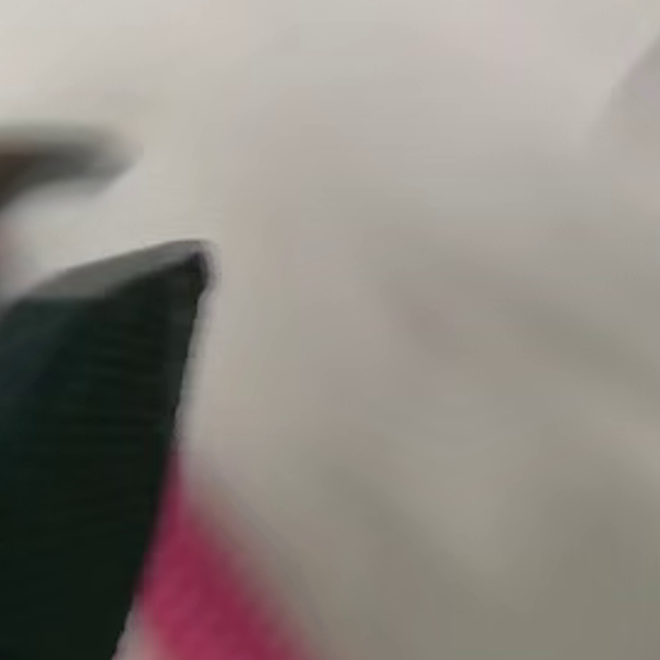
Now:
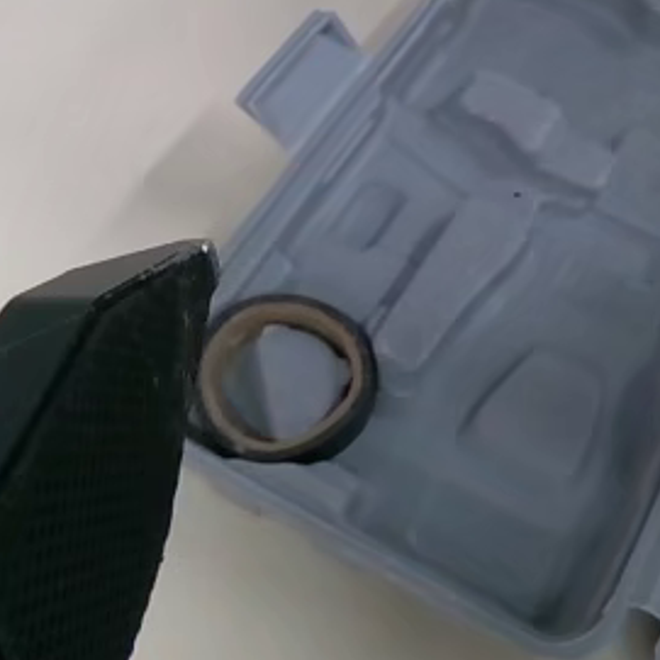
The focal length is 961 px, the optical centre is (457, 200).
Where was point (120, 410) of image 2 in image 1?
on the gripper
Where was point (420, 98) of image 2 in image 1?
out of view
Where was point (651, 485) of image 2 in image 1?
out of view
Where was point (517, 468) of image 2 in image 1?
out of view
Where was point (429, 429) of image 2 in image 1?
out of view
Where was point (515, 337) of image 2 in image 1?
out of view
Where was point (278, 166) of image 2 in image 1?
out of view
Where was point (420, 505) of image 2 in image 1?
out of view
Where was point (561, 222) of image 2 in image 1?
out of view
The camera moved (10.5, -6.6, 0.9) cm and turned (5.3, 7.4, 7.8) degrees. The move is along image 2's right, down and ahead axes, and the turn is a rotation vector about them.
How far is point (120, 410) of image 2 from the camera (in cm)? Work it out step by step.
Same point in image 1: it moves with the camera, so can't triangulate
Depth by eye ≈ 7.7 cm
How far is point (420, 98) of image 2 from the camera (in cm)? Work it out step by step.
Same point in image 1: out of view, so can't triangulate
Depth by eye ≈ 28.2 cm
